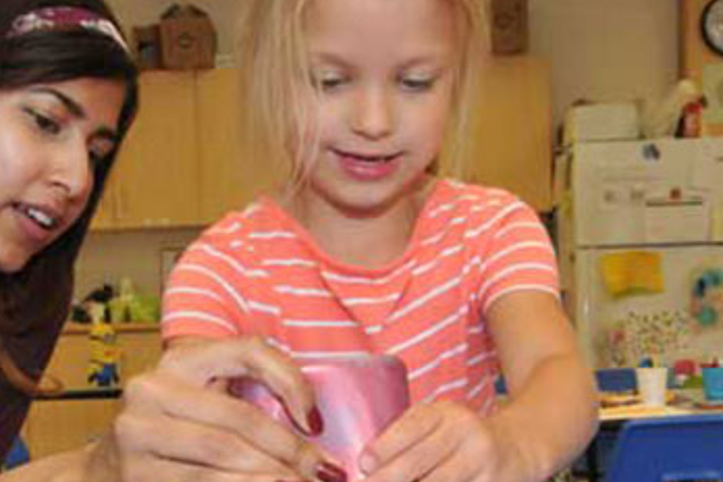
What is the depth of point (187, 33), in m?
5.922
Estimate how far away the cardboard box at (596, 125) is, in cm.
534.8
